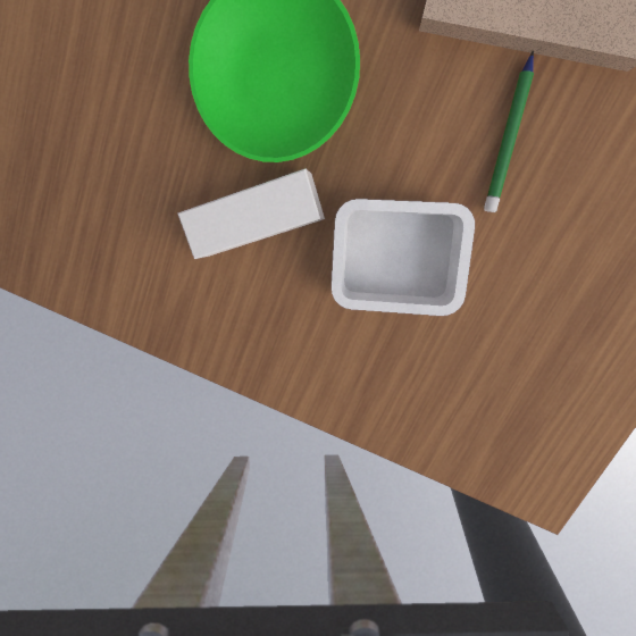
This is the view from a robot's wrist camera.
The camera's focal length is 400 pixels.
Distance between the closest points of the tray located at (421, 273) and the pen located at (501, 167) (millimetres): 16 millimeters
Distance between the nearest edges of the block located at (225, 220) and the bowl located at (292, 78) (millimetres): 9 millimeters
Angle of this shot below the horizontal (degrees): 75°
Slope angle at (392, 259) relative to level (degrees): 0°
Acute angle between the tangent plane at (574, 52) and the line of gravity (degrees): 1°
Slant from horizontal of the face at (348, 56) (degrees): 51°
